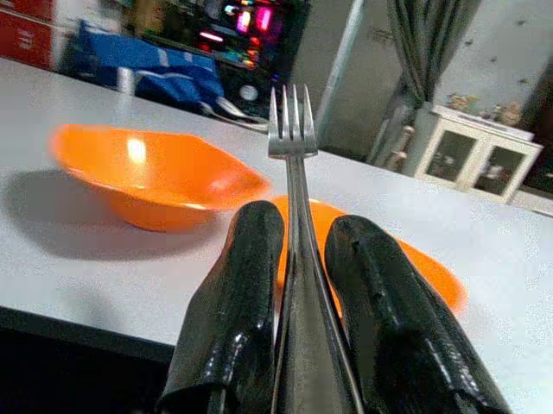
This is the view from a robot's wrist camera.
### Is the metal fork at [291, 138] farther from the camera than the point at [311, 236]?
Yes.

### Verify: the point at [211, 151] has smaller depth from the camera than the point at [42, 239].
No.

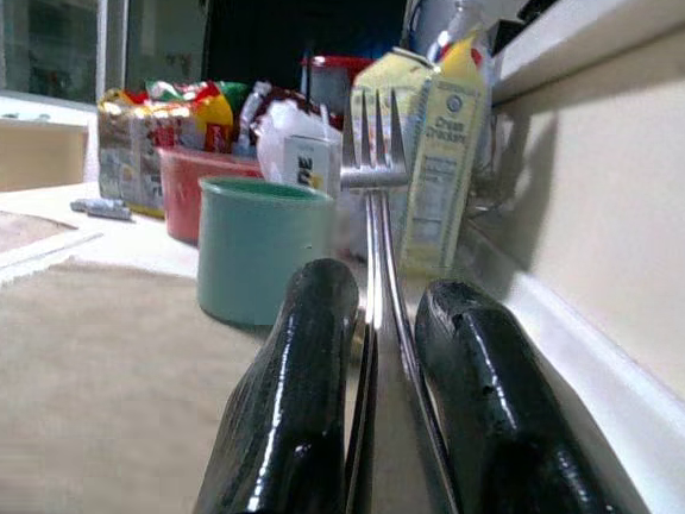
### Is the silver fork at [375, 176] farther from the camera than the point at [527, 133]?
No.

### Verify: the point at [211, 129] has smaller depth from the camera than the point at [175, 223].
No.

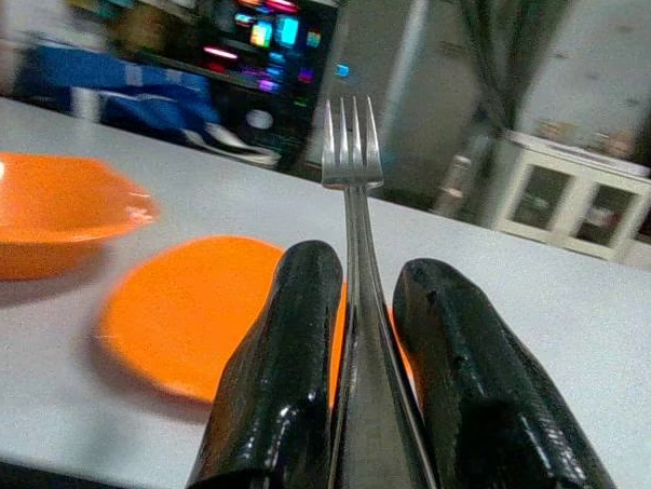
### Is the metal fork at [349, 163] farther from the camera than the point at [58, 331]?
No.

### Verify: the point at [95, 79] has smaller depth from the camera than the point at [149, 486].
No.

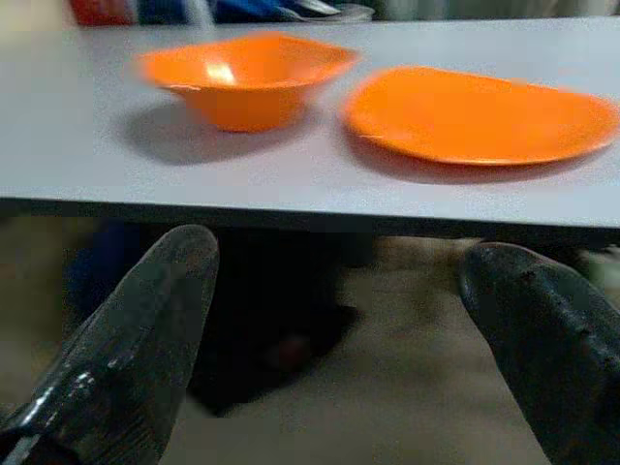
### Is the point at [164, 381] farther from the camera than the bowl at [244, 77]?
No.

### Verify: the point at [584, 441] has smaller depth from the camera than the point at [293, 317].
Yes.

